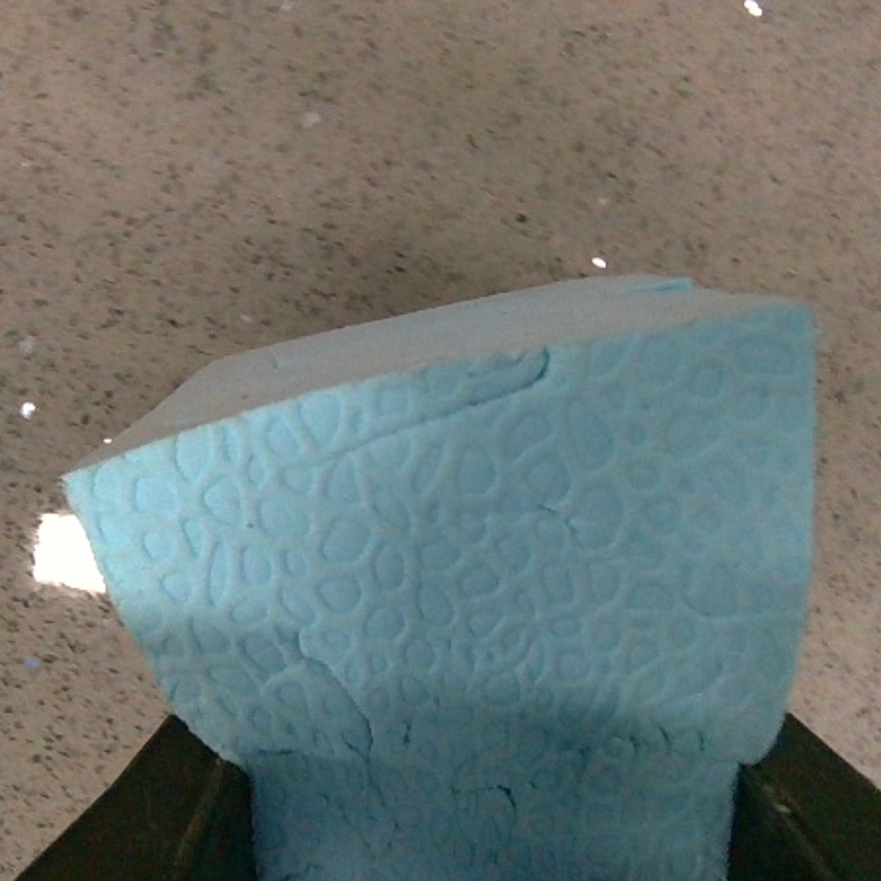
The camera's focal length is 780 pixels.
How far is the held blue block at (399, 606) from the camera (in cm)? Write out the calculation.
Actual size: about 6.0 cm
Edge pixels: (116, 606), (805, 606)
Size in the image = 805 - 116 = 689 px
Depth = focal length * actual size / size in the image = 780 * 6.0 / 689 = 6.8 cm
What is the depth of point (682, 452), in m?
0.06
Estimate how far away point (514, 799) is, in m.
0.07
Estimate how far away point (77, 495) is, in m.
0.07
